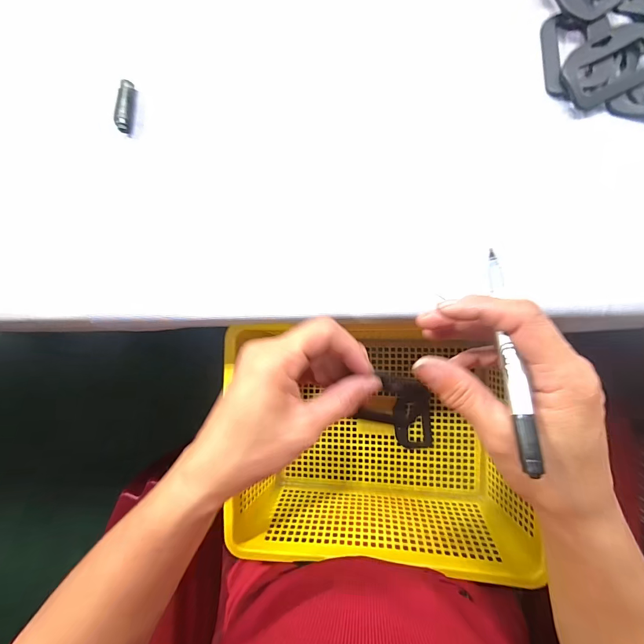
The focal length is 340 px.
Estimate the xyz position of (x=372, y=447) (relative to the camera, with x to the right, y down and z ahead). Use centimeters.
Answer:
(6.3, 15.6, 41.6)

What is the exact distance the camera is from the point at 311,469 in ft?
1.39

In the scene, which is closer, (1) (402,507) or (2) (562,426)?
(2) (562,426)

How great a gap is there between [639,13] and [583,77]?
59 mm

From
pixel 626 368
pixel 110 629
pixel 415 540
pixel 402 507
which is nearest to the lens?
pixel 110 629

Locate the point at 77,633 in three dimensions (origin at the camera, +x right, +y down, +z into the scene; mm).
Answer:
(-147, 188, 202)

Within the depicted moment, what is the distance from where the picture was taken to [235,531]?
13.28 inches

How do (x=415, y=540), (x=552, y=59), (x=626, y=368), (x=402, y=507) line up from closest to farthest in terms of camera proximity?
(x=552, y=59)
(x=415, y=540)
(x=402, y=507)
(x=626, y=368)

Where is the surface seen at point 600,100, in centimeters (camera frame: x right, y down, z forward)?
(19.7, -15.7, 23.8)

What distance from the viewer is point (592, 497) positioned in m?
0.16

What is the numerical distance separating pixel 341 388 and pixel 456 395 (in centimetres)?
6.4

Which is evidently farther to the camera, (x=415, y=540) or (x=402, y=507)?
(x=402, y=507)

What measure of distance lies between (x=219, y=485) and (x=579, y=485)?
0.18 meters

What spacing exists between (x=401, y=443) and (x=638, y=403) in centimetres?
33.0

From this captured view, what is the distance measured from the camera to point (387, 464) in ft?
1.36

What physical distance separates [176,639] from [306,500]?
209 mm

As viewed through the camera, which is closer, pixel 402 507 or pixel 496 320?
pixel 496 320

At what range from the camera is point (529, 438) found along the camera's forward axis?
15.6 centimetres

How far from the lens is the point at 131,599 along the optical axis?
8.19 inches

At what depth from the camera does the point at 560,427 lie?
0.16 m

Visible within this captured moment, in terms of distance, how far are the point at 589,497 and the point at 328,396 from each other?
0.442 feet

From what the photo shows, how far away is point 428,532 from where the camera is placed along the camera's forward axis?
0.35 metres

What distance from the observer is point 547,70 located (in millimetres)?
246
